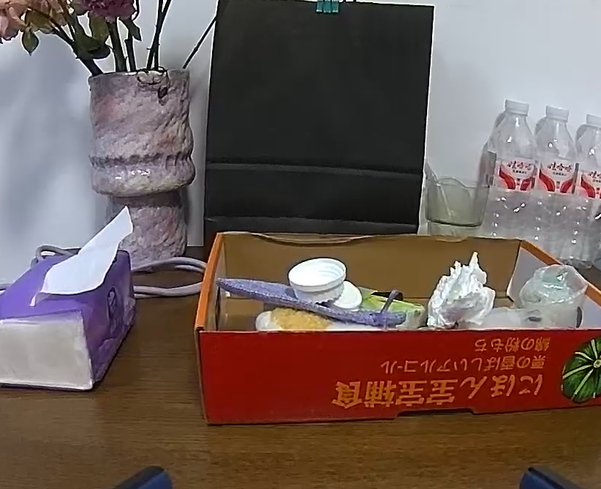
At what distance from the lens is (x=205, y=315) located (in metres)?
0.354

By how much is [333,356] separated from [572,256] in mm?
564

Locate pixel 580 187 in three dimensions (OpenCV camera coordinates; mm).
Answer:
(391, -92, 701)

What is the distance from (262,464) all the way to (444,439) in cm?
12.6

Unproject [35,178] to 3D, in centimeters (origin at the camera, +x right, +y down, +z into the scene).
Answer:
(-40.1, -11.3, 76.1)

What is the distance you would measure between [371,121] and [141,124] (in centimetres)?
26.6

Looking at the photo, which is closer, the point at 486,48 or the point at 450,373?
the point at 450,373

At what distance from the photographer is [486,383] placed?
0.361m

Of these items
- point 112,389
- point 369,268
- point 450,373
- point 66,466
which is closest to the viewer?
point 66,466

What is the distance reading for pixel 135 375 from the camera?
0.420m

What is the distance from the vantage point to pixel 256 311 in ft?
1.782

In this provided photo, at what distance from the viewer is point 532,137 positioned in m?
0.697

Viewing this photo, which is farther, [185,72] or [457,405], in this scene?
[185,72]

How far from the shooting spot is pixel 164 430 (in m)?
0.352

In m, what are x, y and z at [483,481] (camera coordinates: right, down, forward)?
(0.113, 0.144, 0.302)

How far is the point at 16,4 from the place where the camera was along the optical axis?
47.9cm

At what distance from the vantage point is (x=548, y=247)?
735mm

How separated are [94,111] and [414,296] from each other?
437 mm

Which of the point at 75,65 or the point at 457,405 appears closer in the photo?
the point at 457,405

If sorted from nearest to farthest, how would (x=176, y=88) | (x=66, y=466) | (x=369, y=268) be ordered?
(x=66, y=466) → (x=369, y=268) → (x=176, y=88)

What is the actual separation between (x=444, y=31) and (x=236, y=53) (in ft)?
0.956

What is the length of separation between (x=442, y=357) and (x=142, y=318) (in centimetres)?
30.7

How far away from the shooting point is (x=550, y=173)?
0.694 metres
